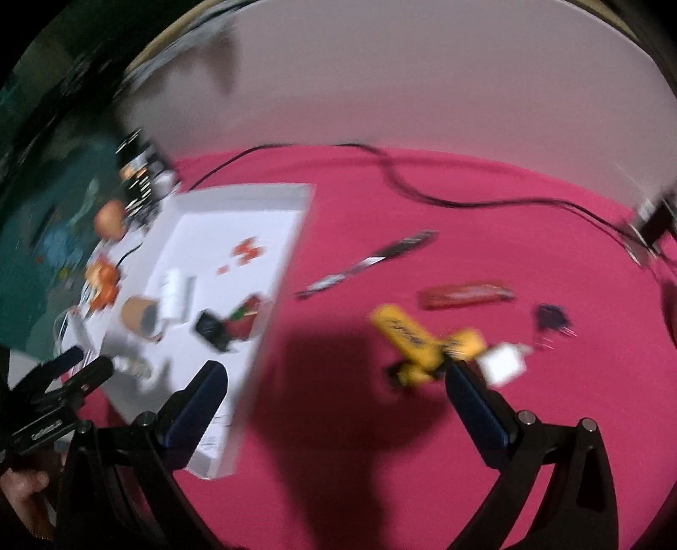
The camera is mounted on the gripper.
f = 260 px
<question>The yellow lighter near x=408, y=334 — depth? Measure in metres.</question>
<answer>roughly 0.191 metres</answer>
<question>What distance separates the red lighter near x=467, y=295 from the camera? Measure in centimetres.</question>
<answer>roughly 19.7 centimetres</answer>
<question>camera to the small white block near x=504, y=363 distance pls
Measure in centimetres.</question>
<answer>roughly 15.4 centimetres</answer>
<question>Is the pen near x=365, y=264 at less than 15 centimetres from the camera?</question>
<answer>no</answer>
